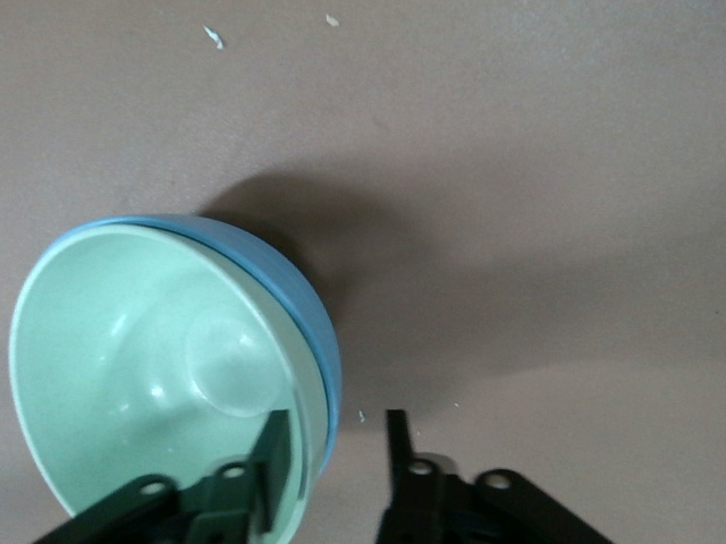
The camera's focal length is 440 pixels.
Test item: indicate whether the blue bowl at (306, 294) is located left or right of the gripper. left
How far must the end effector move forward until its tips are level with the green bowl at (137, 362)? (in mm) 34 mm
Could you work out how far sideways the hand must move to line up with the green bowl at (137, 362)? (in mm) 91 mm left
